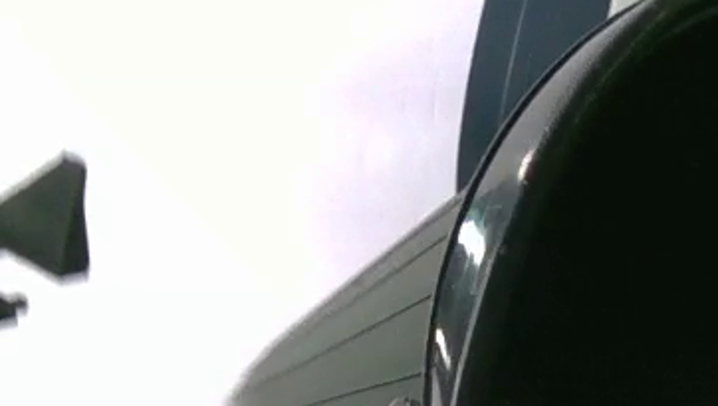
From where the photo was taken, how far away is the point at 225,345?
2.877ft

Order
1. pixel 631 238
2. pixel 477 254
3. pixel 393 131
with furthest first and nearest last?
pixel 393 131, pixel 631 238, pixel 477 254

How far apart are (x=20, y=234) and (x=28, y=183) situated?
0.030m

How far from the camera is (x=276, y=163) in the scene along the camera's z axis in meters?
0.814

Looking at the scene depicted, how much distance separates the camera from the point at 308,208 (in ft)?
2.672

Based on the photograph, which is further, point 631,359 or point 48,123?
point 48,123

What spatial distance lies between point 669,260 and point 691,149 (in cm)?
2.8

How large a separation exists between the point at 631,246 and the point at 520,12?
253 mm

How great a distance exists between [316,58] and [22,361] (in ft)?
1.528

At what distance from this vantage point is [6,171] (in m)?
0.901

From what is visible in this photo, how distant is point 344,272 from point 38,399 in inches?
15.15

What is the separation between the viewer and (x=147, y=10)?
2.683 feet

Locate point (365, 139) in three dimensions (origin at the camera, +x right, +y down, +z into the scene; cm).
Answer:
(0.9, -5.4, 78.1)

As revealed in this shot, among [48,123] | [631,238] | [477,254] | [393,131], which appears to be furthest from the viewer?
[48,123]

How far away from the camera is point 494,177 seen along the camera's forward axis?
133mm

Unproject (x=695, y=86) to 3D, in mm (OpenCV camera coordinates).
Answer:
(67, -24, 167)

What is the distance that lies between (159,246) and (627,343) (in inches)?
28.61

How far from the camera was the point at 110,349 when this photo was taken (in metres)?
0.921

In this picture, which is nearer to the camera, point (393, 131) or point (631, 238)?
point (631, 238)

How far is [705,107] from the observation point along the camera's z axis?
0.170 m

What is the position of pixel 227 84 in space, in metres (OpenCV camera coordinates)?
(-0.111, -0.102, 0.810)

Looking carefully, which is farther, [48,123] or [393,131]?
[48,123]

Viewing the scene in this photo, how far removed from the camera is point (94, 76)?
0.850 m
